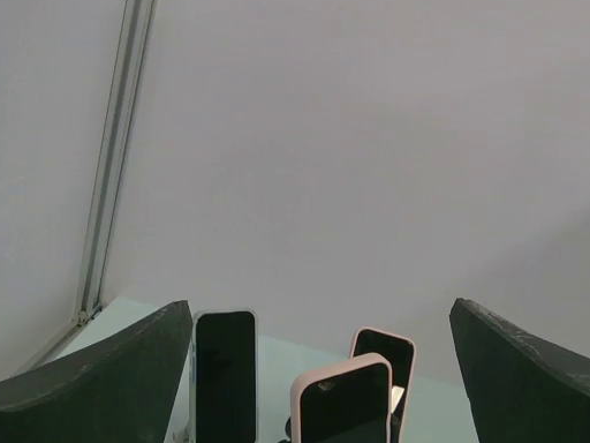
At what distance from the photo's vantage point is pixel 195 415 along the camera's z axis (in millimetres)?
435

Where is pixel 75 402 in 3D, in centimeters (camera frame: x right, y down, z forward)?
(-4.0, 3.3, 8.3)

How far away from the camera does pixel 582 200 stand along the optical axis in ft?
2.30

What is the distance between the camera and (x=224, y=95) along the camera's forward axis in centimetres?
68.8

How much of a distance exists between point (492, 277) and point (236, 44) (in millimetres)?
552

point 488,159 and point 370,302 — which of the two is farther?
point 370,302

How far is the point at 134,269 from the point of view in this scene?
0.77 m

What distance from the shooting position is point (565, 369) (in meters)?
0.08

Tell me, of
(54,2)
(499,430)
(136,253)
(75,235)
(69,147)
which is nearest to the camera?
(499,430)

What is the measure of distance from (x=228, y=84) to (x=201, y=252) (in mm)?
268

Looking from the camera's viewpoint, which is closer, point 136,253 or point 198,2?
point 198,2

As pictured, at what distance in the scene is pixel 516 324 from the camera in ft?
2.50

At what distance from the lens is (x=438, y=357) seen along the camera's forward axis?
2.574ft

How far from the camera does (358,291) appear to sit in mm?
759

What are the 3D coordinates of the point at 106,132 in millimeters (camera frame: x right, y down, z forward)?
(-275, -130, 683)

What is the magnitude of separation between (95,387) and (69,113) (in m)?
0.56

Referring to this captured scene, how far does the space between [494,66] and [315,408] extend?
582 millimetres

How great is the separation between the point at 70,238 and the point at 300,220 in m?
0.34

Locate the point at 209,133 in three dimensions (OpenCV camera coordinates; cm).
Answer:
(-13.0, -13.4, 70.3)

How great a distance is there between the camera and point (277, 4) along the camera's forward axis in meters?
0.65

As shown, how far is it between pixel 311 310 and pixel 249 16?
46.8cm

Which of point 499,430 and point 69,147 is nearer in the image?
point 499,430

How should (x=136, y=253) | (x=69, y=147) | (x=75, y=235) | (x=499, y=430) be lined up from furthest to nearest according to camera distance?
(x=136, y=253) > (x=75, y=235) > (x=69, y=147) > (x=499, y=430)
